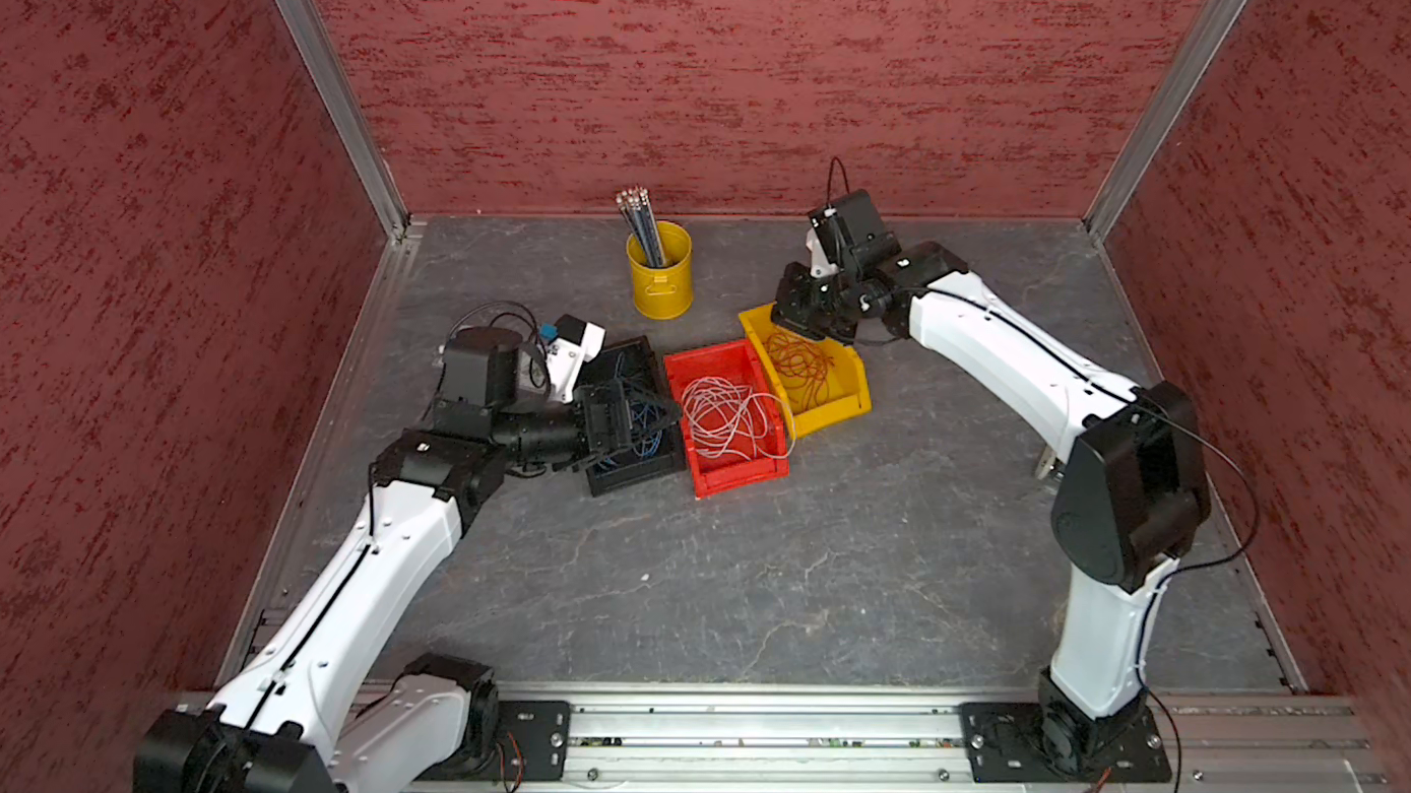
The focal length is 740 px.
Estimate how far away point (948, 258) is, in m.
0.656
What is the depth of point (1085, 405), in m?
0.516
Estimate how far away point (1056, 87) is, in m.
1.069
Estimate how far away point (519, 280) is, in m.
1.157
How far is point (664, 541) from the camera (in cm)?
89.3
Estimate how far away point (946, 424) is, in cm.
98.9
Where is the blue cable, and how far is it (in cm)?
(642, 416), 94.9 cm
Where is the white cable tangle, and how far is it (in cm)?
(759, 537), 89.8 cm
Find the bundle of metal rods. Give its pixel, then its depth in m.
(636, 202), 1.007 m
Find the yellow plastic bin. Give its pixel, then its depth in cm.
(822, 382), 103.7 cm
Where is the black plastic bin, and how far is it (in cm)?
(653, 427), 69.7 cm
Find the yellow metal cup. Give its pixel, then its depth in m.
(667, 291), 1.044 m
